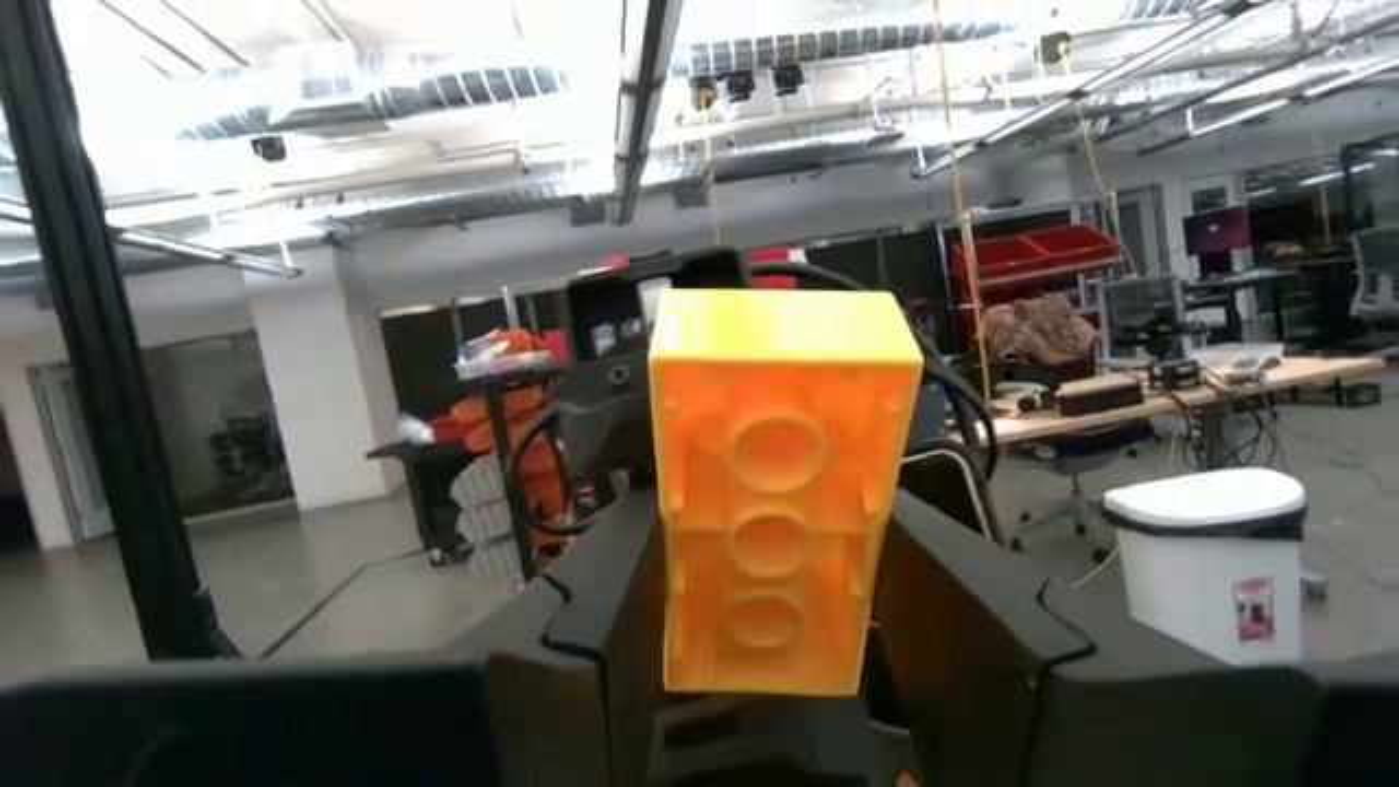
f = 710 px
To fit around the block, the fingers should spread 3.0cm.
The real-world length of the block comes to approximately 6.0cm.
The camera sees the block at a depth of 9.1cm.
